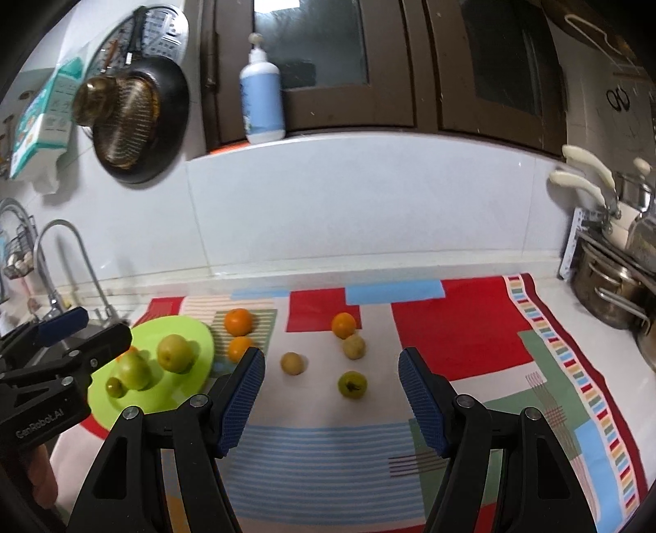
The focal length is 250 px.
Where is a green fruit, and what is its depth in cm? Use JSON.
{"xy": [352, 384], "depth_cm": 23.4}
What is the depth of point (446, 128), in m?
0.348
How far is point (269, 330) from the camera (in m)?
0.346
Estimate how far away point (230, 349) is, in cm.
28.5
